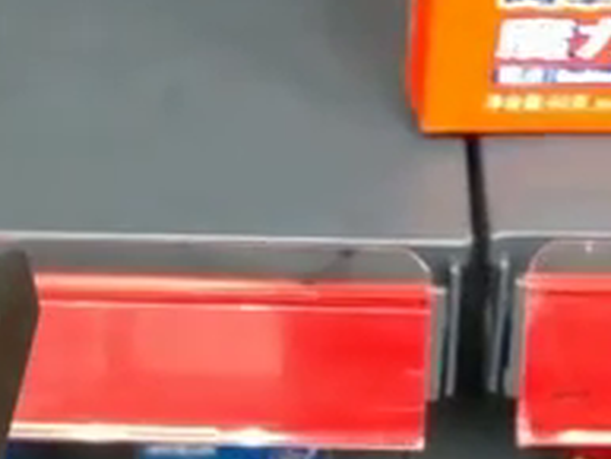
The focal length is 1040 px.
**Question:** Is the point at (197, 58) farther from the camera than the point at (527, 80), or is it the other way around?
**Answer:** The point at (197, 58)

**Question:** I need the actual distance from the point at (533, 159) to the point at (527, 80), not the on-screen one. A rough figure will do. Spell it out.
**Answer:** Two centimetres

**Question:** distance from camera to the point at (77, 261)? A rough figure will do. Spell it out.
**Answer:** Twenty-five centimetres

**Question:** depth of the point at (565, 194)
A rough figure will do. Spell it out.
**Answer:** Twenty-four centimetres

